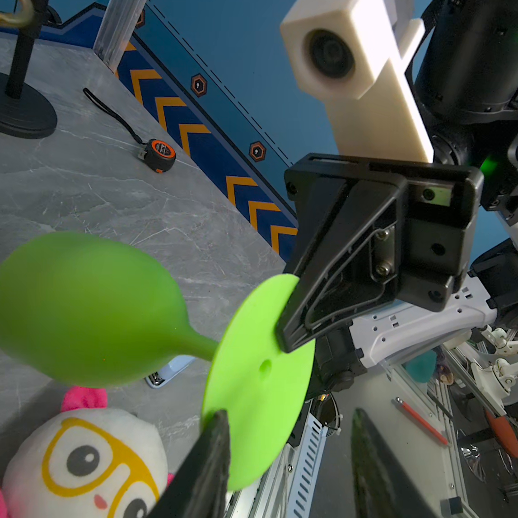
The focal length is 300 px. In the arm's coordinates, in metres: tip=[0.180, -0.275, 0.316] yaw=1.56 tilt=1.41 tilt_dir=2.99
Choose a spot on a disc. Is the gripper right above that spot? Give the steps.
Disc: at (257, 378)
Spot straight below the gripper: below the picture
Offset right in the picture: about -0.001 m
Offset up in the picture: about 0.023 m
Picture right, in the arm's axes = (cos(yaw), sin(yaw)) = (cos(1.56), sin(1.56)) = (0.011, 1.000)
Picture up, in the arm's axes = (-sin(yaw), cos(yaw)) = (-1.000, 0.011)
Move = offset right * picture right + offset up * picture up = -0.001 * (0.011, 1.000) + 0.023 * (-1.000, 0.011) = (-0.023, -0.001) m
New position = tip + move = (0.180, -0.275) + (-0.023, -0.001) = (0.157, -0.276) m
Length of the move = sqrt((-0.023)^2 + (-0.001)^2) = 0.023 m
Lined up (within 0.02 m)? 0.023 >= 0.02, so no
